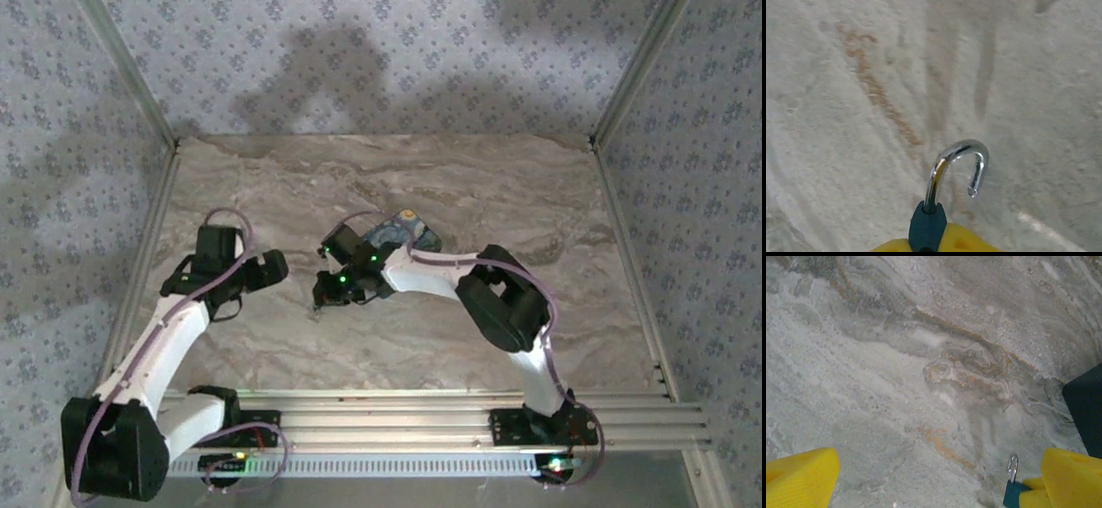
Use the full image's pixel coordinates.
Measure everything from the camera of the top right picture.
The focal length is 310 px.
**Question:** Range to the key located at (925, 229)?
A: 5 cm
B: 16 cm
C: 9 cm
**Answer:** C

